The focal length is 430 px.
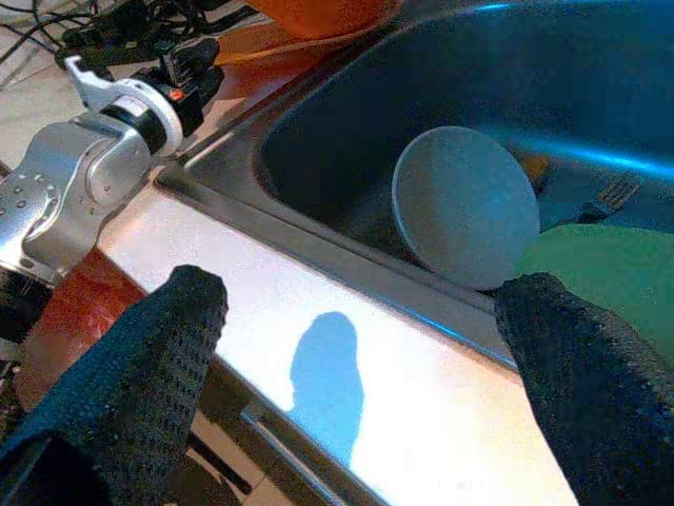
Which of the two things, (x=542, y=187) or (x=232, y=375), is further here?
(x=542, y=187)

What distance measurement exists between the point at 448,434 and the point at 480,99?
435 millimetres

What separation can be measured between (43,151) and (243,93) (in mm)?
200

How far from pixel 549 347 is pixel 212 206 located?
9.31 inches

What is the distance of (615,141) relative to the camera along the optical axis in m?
0.429

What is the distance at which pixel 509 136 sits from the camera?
0.492m

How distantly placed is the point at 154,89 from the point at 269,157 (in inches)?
4.08

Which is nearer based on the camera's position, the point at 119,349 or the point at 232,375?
the point at 119,349

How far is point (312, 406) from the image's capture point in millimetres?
170

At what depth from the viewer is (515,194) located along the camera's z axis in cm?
39.6

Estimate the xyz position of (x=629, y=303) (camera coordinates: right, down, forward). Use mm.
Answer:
(226, 43, 320)

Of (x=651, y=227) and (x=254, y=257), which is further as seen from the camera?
(x=651, y=227)

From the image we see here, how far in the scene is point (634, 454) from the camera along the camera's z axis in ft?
0.193

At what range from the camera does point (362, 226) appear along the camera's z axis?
464 mm

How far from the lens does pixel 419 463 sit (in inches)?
5.62

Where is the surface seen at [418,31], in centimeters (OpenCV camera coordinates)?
(8.9, -23.0, 44.5)

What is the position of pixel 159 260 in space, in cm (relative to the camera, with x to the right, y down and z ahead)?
(-10.9, 0.8, 26.2)

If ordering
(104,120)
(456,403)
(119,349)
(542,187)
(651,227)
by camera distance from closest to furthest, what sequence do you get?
(119,349) → (456,403) → (104,120) → (651,227) → (542,187)

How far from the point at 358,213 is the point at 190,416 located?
399 millimetres

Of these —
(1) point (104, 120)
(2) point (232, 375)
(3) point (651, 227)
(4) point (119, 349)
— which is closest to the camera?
(4) point (119, 349)

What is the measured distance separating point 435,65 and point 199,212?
0.329 m

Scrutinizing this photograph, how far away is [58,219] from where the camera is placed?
27.3cm

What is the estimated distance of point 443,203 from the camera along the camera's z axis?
39.2 centimetres
